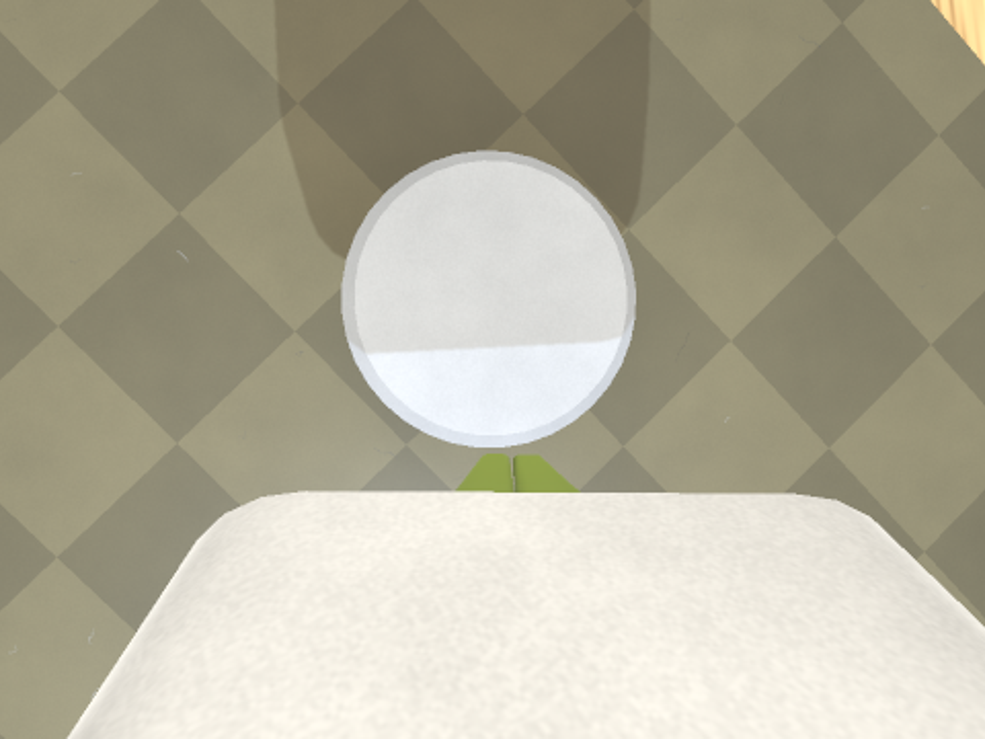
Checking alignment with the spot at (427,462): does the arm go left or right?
left
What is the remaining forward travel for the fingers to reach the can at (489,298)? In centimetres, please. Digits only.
5.2
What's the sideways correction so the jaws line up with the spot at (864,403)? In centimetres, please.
right by 13.2
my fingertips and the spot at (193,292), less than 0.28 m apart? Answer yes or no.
Yes
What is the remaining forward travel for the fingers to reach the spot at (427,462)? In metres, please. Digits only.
0.066
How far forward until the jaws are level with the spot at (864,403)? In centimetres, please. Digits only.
8.3
